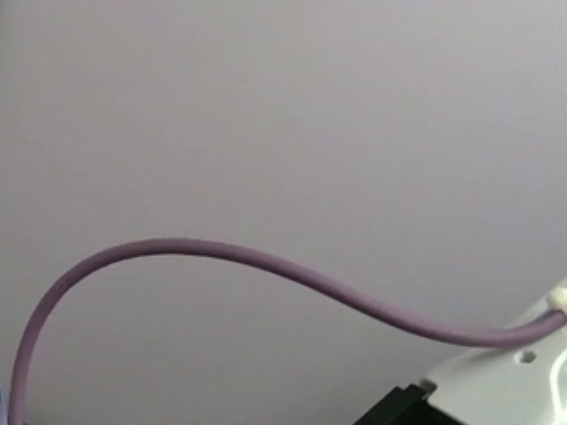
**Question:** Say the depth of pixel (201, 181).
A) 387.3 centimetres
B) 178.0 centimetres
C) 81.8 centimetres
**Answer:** C) 81.8 centimetres

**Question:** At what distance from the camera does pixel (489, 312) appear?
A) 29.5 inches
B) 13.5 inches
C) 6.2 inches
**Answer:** A) 29.5 inches

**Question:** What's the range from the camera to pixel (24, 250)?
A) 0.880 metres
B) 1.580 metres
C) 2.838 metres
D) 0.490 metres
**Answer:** A) 0.880 metres

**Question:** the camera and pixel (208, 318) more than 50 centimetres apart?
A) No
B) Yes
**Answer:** B) Yes

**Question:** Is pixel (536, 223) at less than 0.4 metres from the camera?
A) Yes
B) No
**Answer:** B) No

